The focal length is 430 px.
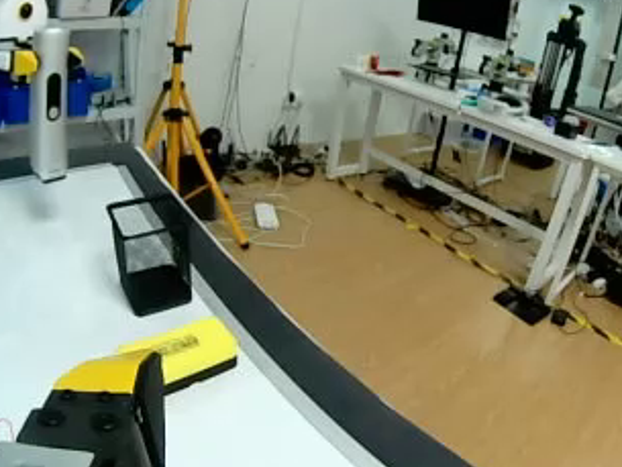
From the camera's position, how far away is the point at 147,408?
8.9cm

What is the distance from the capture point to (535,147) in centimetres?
157.6

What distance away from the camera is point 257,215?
7.368ft

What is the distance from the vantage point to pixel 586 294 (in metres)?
1.83

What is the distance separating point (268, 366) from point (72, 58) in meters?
0.43

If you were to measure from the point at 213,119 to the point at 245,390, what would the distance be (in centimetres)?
255.6

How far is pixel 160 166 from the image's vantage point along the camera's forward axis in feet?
7.87

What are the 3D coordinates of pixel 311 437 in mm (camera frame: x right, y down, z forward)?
(-7, 169, 329)

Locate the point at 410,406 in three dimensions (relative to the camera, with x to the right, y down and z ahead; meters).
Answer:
(0.294, 0.565, 1.282)

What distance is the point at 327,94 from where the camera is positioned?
3161 millimetres

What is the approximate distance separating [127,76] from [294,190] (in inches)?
47.02

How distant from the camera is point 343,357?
1471 mm

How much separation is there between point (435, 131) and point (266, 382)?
13.284 feet

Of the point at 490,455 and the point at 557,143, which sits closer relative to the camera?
the point at 490,455

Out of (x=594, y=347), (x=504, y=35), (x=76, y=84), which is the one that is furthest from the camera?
(x=504, y=35)

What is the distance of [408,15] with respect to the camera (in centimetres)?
327.9

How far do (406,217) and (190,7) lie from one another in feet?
5.96

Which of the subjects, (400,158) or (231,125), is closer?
(231,125)

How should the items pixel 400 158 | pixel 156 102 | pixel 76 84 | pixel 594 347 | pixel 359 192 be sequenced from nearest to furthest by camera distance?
pixel 594 347 → pixel 76 84 → pixel 156 102 → pixel 359 192 → pixel 400 158

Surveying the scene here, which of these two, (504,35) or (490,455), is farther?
(504,35)

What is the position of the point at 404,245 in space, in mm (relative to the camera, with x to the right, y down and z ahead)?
(479, 66, 2175)

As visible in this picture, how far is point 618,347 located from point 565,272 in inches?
22.11

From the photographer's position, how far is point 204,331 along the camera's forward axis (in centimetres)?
38.9
